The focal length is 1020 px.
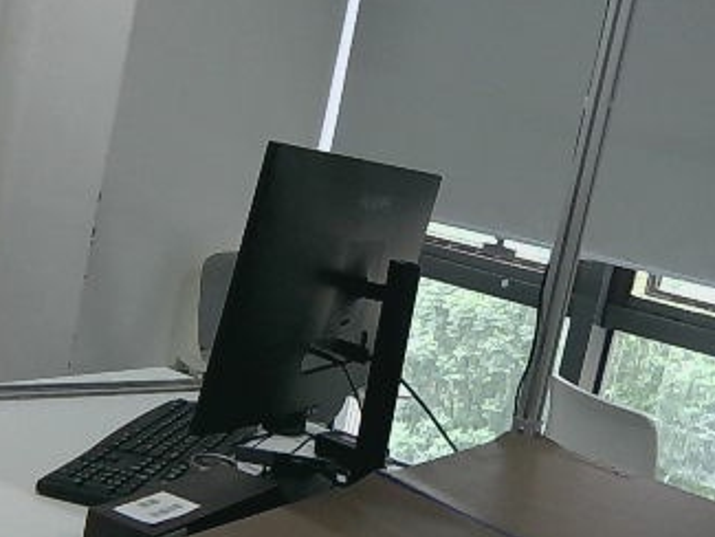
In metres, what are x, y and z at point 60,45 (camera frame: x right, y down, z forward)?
(-0.686, -0.518, 2.433)

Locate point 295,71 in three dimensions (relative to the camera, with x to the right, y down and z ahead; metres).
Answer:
(-0.171, -0.551, 2.885)

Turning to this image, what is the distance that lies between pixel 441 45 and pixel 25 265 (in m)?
1.278

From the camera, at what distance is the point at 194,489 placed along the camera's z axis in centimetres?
111.1

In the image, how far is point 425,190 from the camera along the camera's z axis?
4.737ft

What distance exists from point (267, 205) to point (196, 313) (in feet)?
5.315

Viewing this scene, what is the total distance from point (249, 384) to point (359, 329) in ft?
0.851

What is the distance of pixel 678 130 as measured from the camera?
2.550 metres

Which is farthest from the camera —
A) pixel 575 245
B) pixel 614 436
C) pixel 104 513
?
pixel 614 436

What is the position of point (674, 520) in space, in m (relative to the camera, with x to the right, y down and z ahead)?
(0.380, 0.303, 1.199)

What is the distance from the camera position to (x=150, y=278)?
2.569m

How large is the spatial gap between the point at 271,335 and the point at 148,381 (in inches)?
23.98

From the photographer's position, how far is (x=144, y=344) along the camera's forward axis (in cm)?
260.1

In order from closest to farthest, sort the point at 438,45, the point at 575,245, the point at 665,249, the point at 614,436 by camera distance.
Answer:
the point at 575,245
the point at 614,436
the point at 665,249
the point at 438,45

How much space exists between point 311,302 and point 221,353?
0.176 m

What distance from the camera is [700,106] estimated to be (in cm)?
252.1

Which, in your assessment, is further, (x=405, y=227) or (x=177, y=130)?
(x=177, y=130)

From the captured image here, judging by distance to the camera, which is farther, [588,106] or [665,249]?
[665,249]

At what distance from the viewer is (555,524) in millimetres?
1101

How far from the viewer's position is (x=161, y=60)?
2.454 meters

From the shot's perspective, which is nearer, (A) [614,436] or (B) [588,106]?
(B) [588,106]

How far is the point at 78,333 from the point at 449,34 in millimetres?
1317

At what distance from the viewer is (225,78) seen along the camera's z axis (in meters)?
2.649
